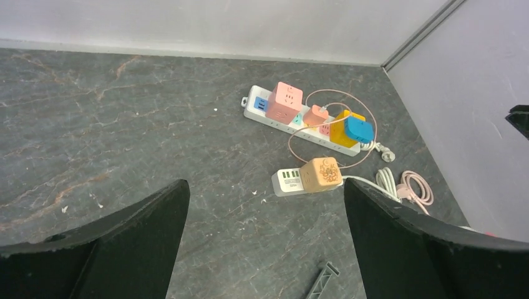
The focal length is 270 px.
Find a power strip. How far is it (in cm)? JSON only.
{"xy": [287, 184], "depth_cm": 54.4}
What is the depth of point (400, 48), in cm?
89.9
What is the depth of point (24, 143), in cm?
43.0
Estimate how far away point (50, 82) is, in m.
0.486
